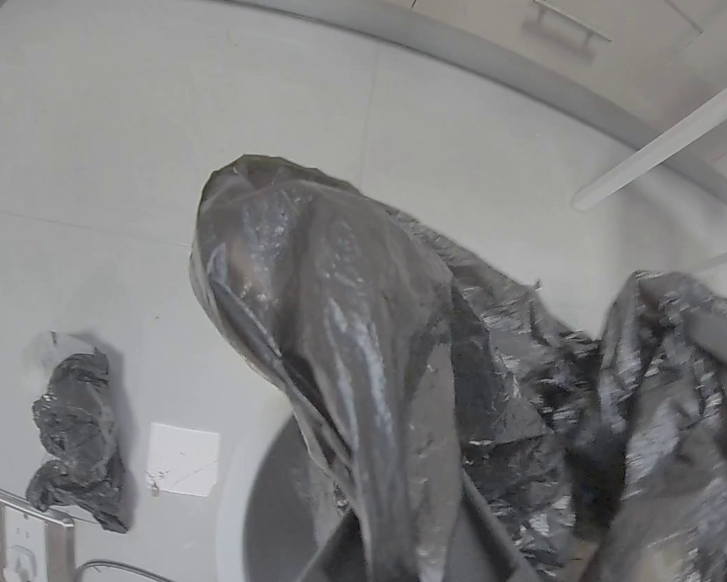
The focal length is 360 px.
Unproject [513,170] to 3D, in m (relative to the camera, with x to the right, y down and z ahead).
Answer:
(0.258, -0.210, 0.567)

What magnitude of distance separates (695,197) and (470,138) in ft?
2.623

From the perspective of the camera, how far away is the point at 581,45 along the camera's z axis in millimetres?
454

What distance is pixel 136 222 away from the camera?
0.393 m

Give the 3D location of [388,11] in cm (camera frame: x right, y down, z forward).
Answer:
(2.9, -46.1, 49.5)

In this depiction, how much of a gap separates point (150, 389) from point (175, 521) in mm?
139

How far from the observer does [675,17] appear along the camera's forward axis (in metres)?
0.341

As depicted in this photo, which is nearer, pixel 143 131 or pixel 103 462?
pixel 103 462

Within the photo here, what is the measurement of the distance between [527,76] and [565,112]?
0.155 metres

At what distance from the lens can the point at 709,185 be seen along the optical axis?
75.1 cm

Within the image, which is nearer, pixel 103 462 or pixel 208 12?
pixel 103 462

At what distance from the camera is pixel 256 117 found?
1.538 ft

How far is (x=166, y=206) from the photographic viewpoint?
40.7 centimetres

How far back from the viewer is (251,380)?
15.14 inches

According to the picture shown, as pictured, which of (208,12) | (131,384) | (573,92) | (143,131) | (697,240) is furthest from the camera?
(697,240)

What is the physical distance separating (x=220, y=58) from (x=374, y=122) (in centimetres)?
26.5

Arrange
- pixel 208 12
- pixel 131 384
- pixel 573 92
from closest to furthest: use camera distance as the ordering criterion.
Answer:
pixel 131 384
pixel 208 12
pixel 573 92

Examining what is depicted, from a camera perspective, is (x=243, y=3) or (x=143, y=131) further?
(x=243, y=3)

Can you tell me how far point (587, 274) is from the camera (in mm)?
548

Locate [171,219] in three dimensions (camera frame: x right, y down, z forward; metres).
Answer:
(-0.232, -0.082, 0.405)

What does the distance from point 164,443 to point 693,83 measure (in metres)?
1.004

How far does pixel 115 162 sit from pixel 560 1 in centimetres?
67.2

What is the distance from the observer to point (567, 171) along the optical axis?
607 millimetres
